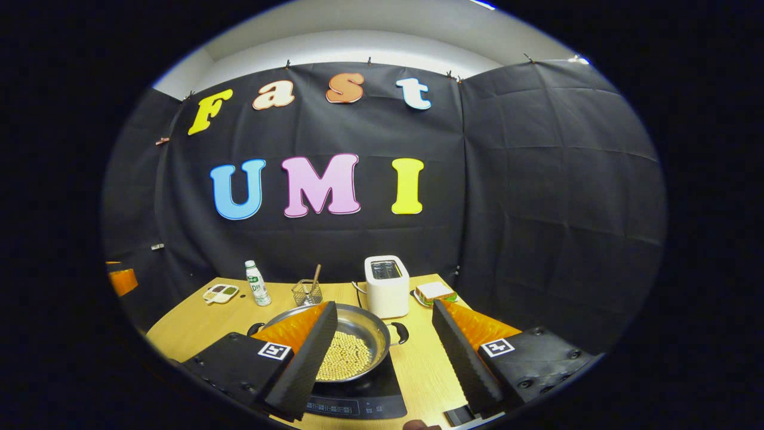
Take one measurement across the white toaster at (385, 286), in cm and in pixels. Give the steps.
Real size ≈ 12.1 cm
Edge pixels: (367, 288), (409, 285)
Size in pixels = √((409 − 367)² + (288 − 285)²) = 42 px
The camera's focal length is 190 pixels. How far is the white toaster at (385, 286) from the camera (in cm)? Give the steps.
Distance = focal length × real size / size in pixels = 190 × 12.1 / 42 = 54.7 cm
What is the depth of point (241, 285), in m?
0.675
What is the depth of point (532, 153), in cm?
64.9
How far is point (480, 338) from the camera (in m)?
0.074
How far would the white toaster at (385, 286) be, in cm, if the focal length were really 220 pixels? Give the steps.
Distance = focal length × real size / size in pixels = 220 × 12.1 / 42 = 63.4 cm
